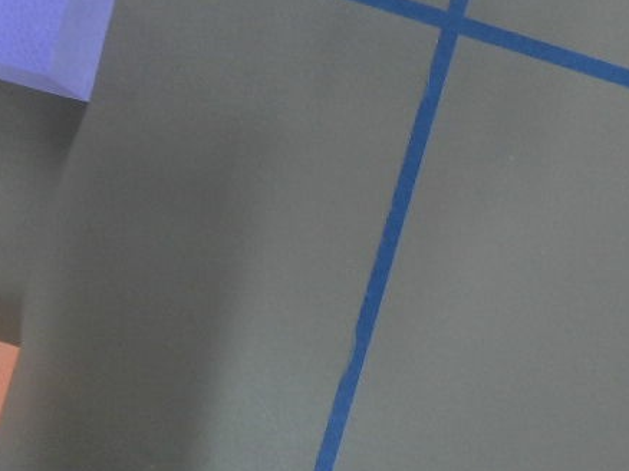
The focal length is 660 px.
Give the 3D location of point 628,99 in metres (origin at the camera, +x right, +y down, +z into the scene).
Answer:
(0.182, -0.079, 0.377)

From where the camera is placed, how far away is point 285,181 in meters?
0.37

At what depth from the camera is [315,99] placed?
37.3cm

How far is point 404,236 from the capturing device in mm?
376

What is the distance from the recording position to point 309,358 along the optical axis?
1.231ft

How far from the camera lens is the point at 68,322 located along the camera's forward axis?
37.1 cm

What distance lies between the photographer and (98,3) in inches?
13.69

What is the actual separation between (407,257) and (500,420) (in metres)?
0.11

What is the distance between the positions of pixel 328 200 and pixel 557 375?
0.17m

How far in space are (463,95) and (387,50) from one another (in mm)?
50

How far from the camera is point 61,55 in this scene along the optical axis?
31.8cm

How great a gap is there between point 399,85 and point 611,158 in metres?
0.13

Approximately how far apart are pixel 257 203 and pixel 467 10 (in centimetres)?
16.3

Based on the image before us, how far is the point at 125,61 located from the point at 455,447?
0.29 m

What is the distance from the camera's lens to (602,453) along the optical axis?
38.1 cm

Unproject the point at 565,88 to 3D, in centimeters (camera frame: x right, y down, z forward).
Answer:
(14.5, -8.5, 37.6)

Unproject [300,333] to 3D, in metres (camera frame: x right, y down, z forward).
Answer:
(-0.008, 0.055, 0.375)

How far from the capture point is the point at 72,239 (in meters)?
0.37
